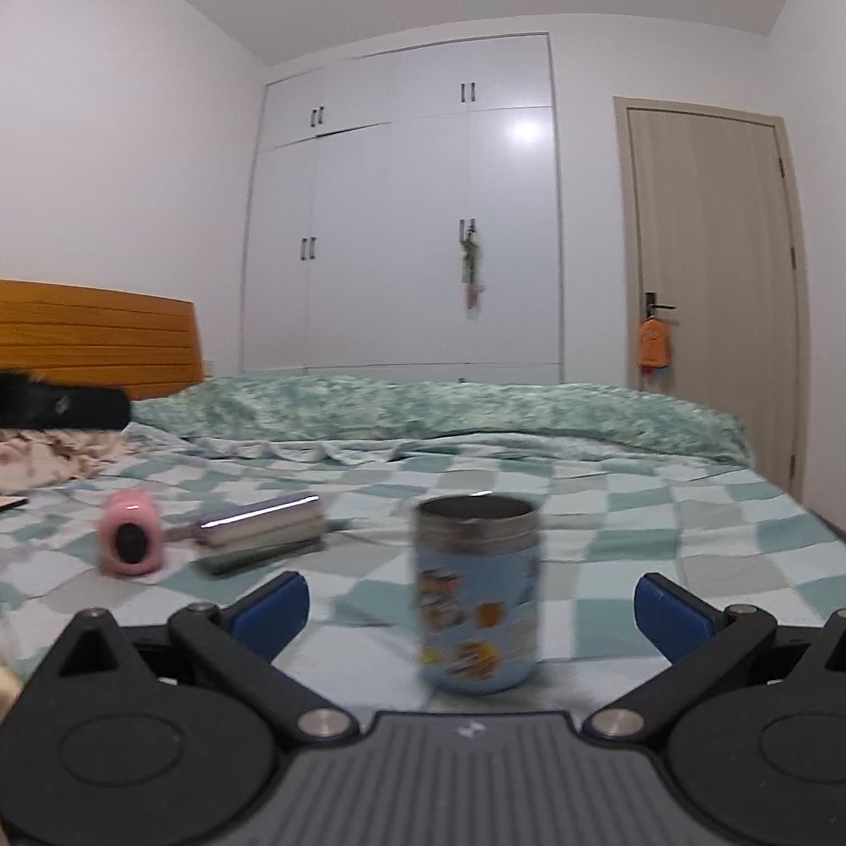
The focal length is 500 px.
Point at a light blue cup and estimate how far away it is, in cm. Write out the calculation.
Location: (478, 543)
Edge pixels: (415, 593), (539, 594)
Size in pixels = √((539 − 415)² + (594 − 593)²) = 124 px
Physical size ≈ 7.2 cm
Depth = focal length × physical size ÷ size in pixels = 500 × 7.2 ÷ 124 = 29.0 cm
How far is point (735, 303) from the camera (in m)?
2.049
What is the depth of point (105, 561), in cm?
42.3
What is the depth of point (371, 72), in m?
2.149
